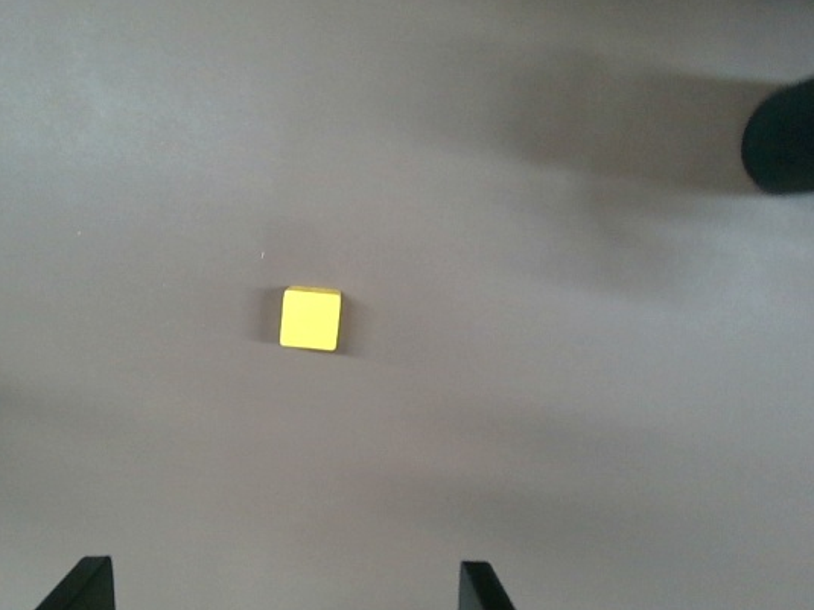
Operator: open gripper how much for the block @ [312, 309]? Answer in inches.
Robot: I'd put it at 1.9 inches.
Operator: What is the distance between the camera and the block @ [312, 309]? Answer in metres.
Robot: I'd estimate 0.508 metres.
